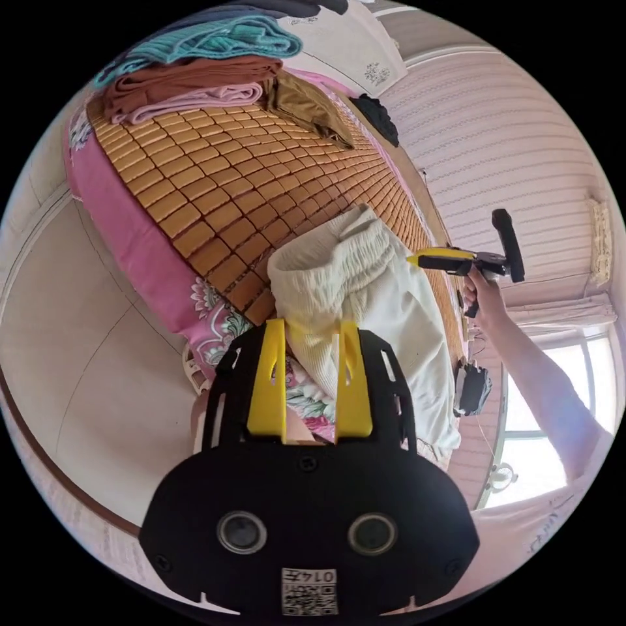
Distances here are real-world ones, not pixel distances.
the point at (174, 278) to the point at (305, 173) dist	10.4 inches
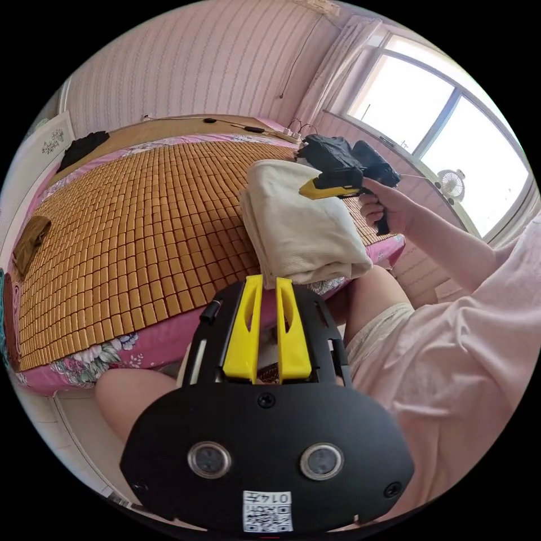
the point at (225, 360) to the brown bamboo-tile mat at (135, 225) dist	17.4 inches
